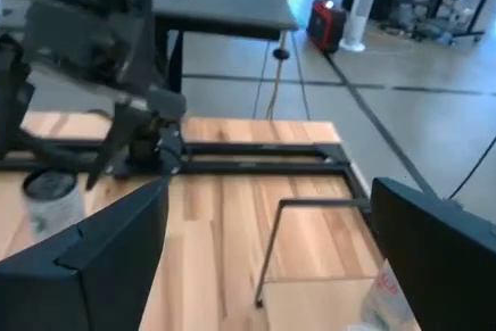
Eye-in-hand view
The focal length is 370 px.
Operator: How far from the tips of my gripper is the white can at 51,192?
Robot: 334 mm away.
